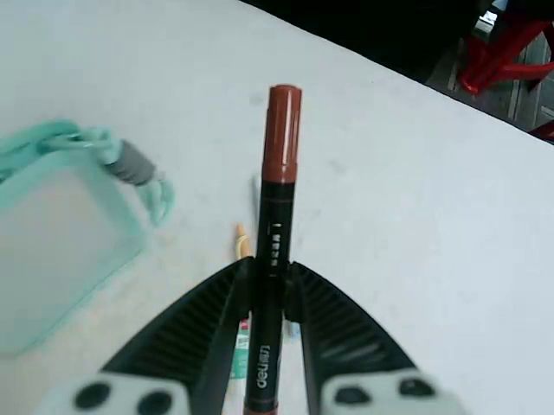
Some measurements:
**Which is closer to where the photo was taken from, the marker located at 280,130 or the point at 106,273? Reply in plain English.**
The marker located at 280,130 is nearer.

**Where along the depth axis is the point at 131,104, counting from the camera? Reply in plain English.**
I'd say 37.7 cm.

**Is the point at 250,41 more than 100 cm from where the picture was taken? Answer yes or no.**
No.

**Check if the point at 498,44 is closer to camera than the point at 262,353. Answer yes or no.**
No.

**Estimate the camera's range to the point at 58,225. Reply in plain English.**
That's 33.4 cm.

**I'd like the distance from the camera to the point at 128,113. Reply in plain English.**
I'd estimate 37.3 cm.

